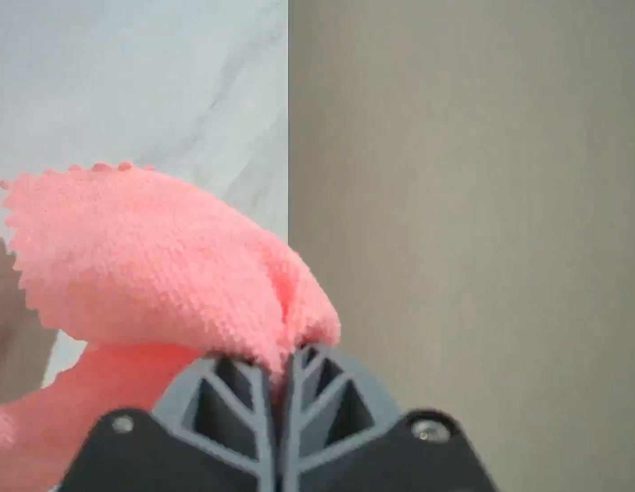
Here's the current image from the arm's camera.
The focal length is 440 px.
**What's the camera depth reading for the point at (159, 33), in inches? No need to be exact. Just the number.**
12

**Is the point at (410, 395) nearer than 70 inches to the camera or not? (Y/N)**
Y.

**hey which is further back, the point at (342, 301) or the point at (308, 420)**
point at (342, 301)

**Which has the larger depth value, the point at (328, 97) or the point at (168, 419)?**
point at (328, 97)

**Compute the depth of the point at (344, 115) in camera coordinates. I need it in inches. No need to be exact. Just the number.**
32

